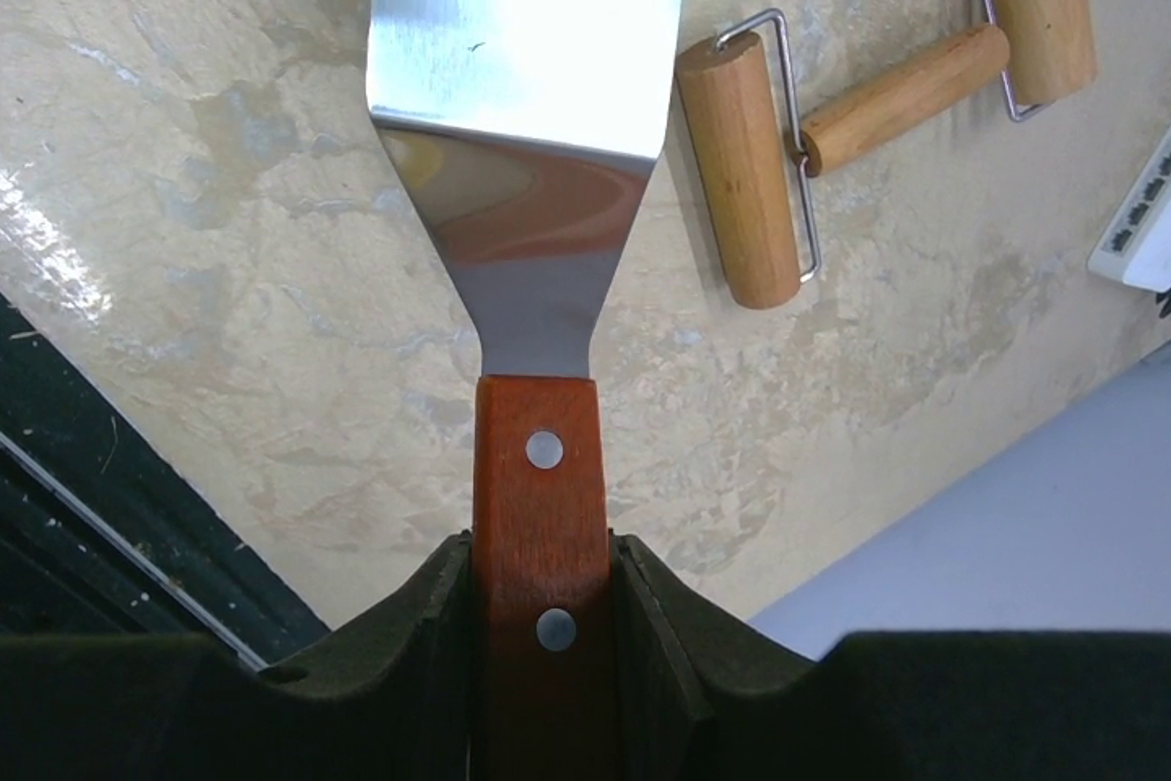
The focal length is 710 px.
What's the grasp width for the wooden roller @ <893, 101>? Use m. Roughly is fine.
0.02 metres.
